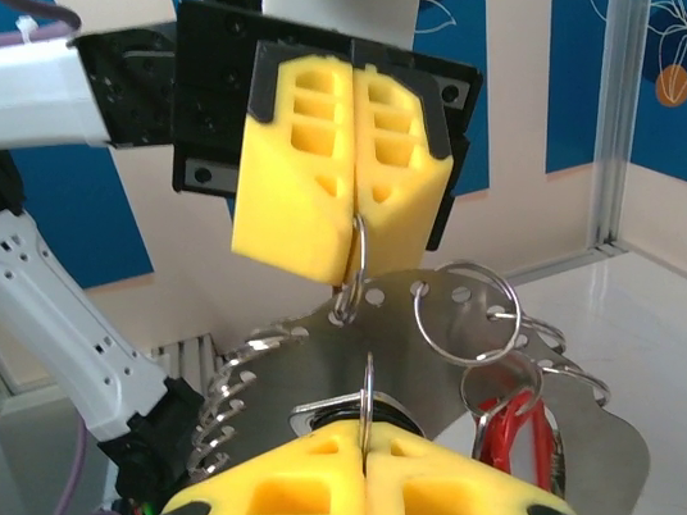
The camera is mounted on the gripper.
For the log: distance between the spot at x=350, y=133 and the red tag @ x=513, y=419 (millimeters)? About 73 mm.
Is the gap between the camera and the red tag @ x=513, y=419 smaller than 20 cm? yes
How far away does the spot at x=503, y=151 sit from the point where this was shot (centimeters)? About 80 cm from the camera.
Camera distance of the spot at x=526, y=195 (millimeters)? Estimated at 855 mm.
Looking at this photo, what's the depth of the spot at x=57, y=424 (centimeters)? Approximately 65 cm.
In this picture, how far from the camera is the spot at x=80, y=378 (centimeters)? About 40 cm.
